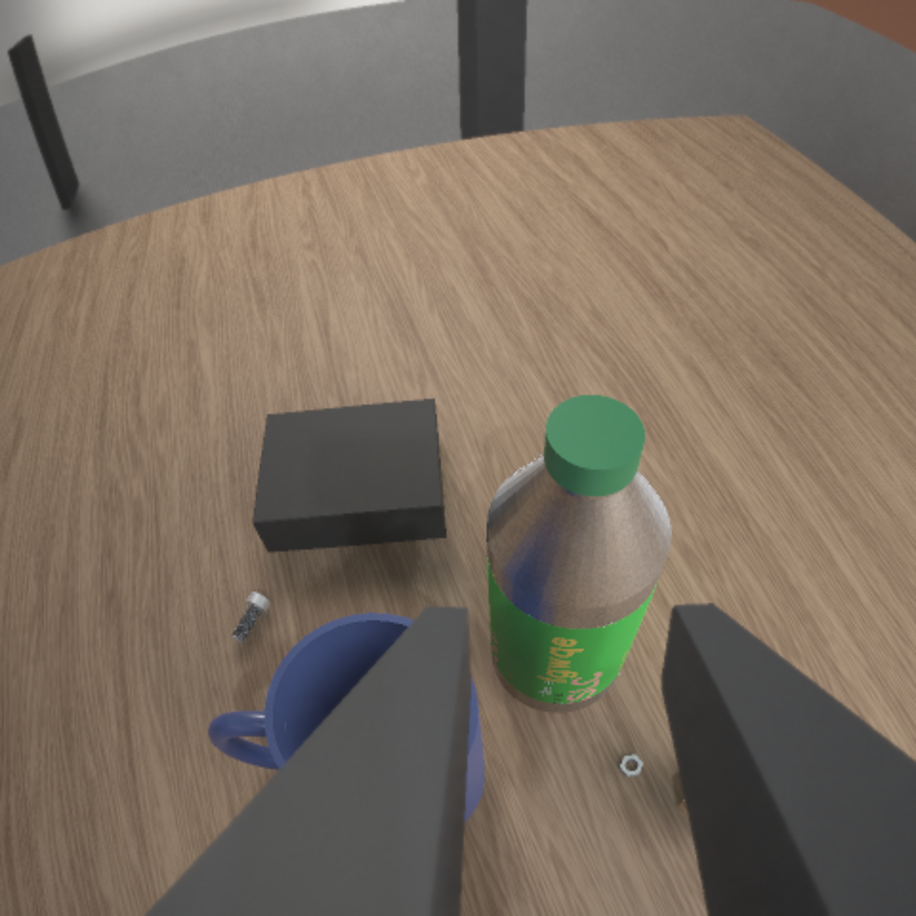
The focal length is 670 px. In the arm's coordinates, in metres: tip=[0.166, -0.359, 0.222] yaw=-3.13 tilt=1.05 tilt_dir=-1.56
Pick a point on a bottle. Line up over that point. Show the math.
Bottle: at (573, 558)
Where the gripper would land if lowered vertically: (526, 824)
Error right in the image ≈ 0.011 m
Error up in the image ≈ 0.066 m
Image right, in the arm's axes = (cos(yaw), sin(yaw)) = (cos(-3.13), sin(-3.13)) = (-1.000, -0.012)
Image up, in the arm's axes = (-sin(yaw), cos(yaw)) = (0.012, -1.000)
Move = error right × image right + error up × image up = 0.011 × (-1.000, -0.012) + 0.066 × (0.012, -1.000) = (-0.010, -0.066) m
New position = tip + move = (0.166, -0.359) + (-0.010, -0.066) = (0.156, -0.425) m
Length of the move = √((-0.010)² + (-0.066)²) = 0.067 m
Lined up to begin with (within 0.02 m)? 0.067 ≥ 0.02, so no
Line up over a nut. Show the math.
Nut: at (638, 766)
Where the gripper would land if lowered vertically: (526, 824)
Error right in the image ≈ 0.052 m
Error up in the image ≈ 0.026 m
Image right, in the arm's axes = (cos(yaw), sin(yaw)) = (cos(-3.13), sin(-3.13)) = (-1.000, -0.012)
Image up, in the arm's axes = (-sin(yaw), cos(yaw)) = (0.012, -1.000)
Move = error right × image right + error up × image up = 0.052 × (-1.000, -0.012) + 0.026 × (0.012, -1.000) = (-0.052, -0.027) m
New position = tip + move = (0.166, -0.359) + (-0.052, -0.027) = (0.114, -0.386) m
Length of the move = √((-0.052)² + (-0.027)²) = 0.059 m
Lined up to begin with (within 0.02 m)? 0.059 ≥ 0.02, so no
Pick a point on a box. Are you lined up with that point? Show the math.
Box: at (350, 478)
Where the gripper would land if lowered vertically: (526, 824)
Error right in the image ≈ -0.095 m
Error up in the image ≈ 0.174 m
Image right, in the arm's axes = (cos(yaw), sin(yaw)) = (cos(-3.13), sin(-3.13)) = (-1.000, -0.012)
Image up, in the arm's axes = (-sin(yaw), cos(yaw)) = (0.012, -1.000)
Move = error right × image right + error up × image up = -0.095 × (-1.000, -0.012) + 0.174 × (0.012, -1.000) = (0.097, -0.173) m
New position = tip + move = (0.166, -0.359) + (0.097, -0.173) = (0.263, -0.532) m
Length of the move = √(0.097² + (-0.173)²) = 0.198 m
Lined up (within 0.02 m)? 0.198 ≥ 0.02, so no
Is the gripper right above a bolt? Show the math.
Bolt: at (250, 615)
Where the gripper would land if lowered vertically: (526, 824)
Error right in the image ≈ -0.144 m
Error up in the image ≈ 0.100 m
Image right, in the arm's axes = (cos(yaw), sin(yaw)) = (cos(-3.13), sin(-3.13)) = (-1.000, -0.012)
Image up, in the arm's axes = (-sin(yaw), cos(yaw)) = (0.012, -1.000)
Move = error right × image right + error up × image up = -0.144 × (-1.000, -0.012) + 0.100 × (0.012, -1.000) = (0.145, -0.098) m
New position = tip + move = (0.166, -0.359) + (0.145, -0.098) = (0.311, -0.457) m
Length of the move = √(0.145² + (-0.098)²) = 0.175 m
Lined up (within 0.02 m)? 0.175 ≥ 0.02, so no
